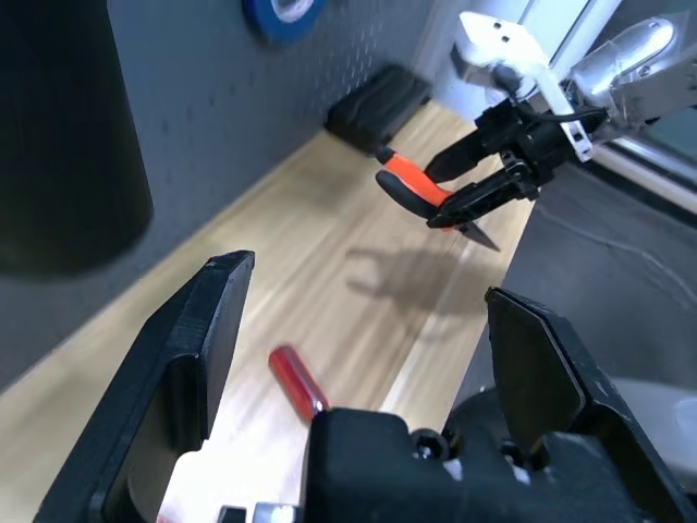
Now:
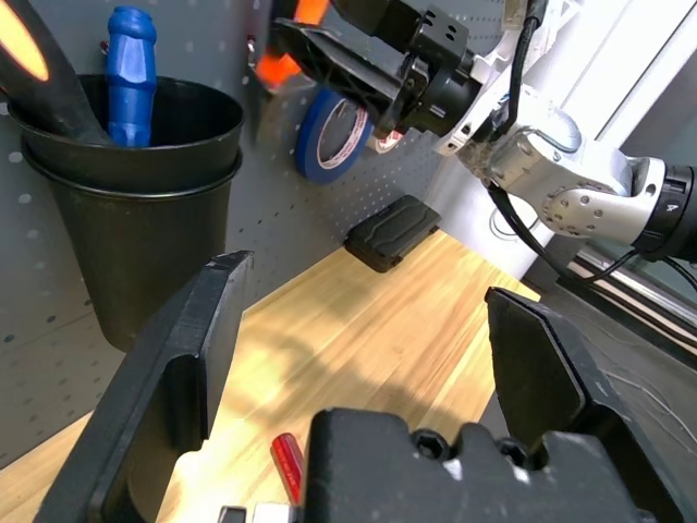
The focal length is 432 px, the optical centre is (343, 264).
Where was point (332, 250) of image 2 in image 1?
[310, 135]
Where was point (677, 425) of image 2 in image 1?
[674, 284]
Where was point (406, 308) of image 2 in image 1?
hidden
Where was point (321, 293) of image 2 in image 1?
[305, 187]
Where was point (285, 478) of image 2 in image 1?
[289, 393]
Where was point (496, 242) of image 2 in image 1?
hidden
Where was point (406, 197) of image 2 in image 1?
[391, 68]
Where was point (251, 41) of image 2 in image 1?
out of view
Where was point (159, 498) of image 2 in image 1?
on the gripper
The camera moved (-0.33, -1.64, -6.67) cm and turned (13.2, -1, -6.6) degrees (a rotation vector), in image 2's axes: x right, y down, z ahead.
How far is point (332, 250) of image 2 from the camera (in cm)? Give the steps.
Same point in image 1: (310, 135)
Lens distortion: small
With the camera's turn undone = (310, 135) rotated by (-13.2, 1, 6.6) degrees = (328, 236)
Disparity in y = 236 - 250 = -14 px
Pixels from centre = 236 - 264 = -28 px
Depth = (focal length · move down - pixels from centre · move ahead) / disparity = (432 · (-1.64) - (-28) · (-6.67)) / (-14) = (-708.48 - 186.76) / (-14) = -895.24 / (-14) = 63.9 cm
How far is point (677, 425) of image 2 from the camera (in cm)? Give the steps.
Same point in image 1: (674, 284)
Lens distortion: small
With the camera's turn undone = (674, 284) rotated by (-13.2, 1, 6.6) degrees = (692, 429)
Disparity in x = 692 - 677 = 15 px
Pixels from centre = 692 - 343 = 349 px
Depth = (focal length · move right - pixels from centre · move ahead) / disparity = (432 · (-0.33) - 349 · (-6.67)) / 15 = (-142.56 - (-2327.83)) / 15 = 2185.27 / 15 = 145.7 cm
